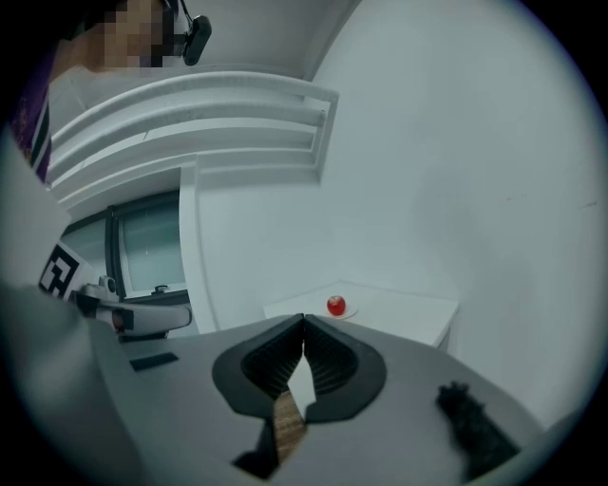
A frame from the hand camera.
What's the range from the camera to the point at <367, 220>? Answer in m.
0.746m
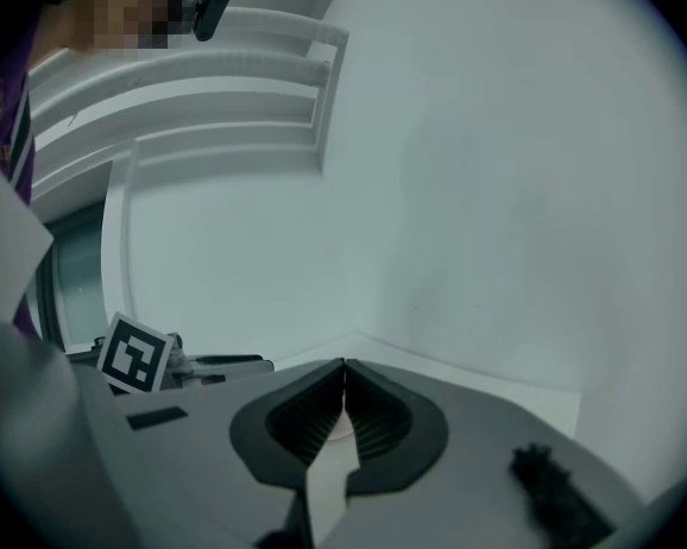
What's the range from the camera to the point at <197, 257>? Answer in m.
0.578m
